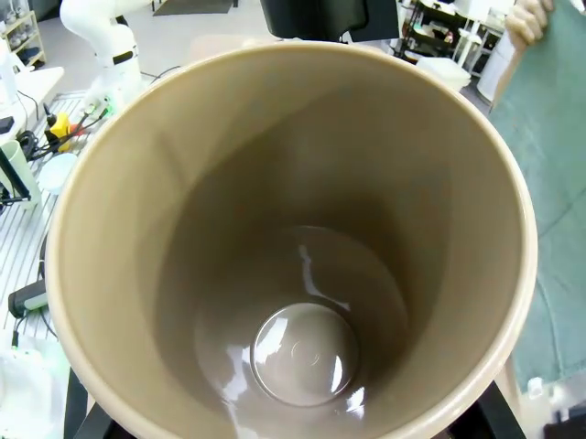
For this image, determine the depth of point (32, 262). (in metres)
Somewhere near 0.545 metres.
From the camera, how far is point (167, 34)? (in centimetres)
270.5 centimetres, roughly.
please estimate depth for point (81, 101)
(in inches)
Around 33.1 inches.
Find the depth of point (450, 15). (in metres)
Its depth is about 2.202 metres.
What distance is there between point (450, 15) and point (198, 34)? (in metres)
2.324 metres or so.
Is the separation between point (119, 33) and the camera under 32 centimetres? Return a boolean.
false
